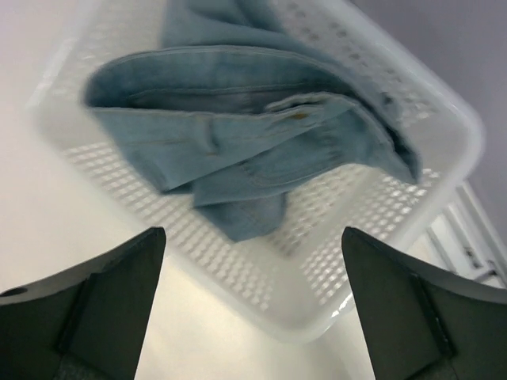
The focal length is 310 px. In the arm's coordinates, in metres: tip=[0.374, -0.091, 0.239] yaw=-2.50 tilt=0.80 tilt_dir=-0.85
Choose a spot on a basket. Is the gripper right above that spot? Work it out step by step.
Basket: at (366, 215)
Spot straight below the gripper: (269, 199)
Error right in the image ≈ 0.102 m
Error up in the image ≈ -0.017 m
Image right, in the arm's axes = (cos(yaw), sin(yaw)) = (cos(-2.50), sin(-2.50)) = (-0.801, -0.598)
Image up, in the arm's axes = (-sin(yaw), cos(yaw)) = (0.598, -0.801)
Move = error right × image right + error up × image up = 0.102 × (-0.801, -0.598) + (-0.017) × (0.598, -0.801) = (-0.092, -0.047) m
Goal = tip + move = (0.374, -0.091) + (-0.092, -0.047) = (0.282, -0.138) m
Distance to move = √((-0.092)² + (-0.047)²) = 0.103 m
Lined up (within 0.02 m)? 0.103 ≥ 0.02, so no
